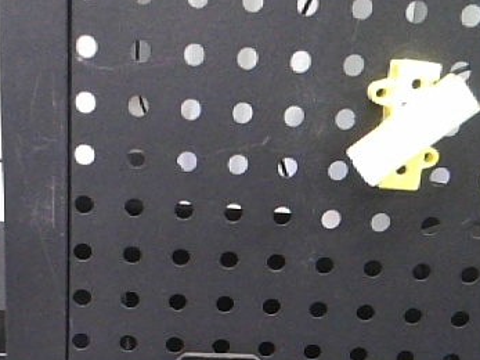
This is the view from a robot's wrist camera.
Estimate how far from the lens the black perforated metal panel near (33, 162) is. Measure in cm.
About 20.8 centimetres from the camera.

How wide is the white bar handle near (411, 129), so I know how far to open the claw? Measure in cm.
1.4 centimetres wide.

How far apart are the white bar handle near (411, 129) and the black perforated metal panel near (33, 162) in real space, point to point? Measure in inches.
Around 4.4 inches, point to point.

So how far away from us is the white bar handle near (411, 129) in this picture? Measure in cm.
Estimated at 19.3 centimetres.

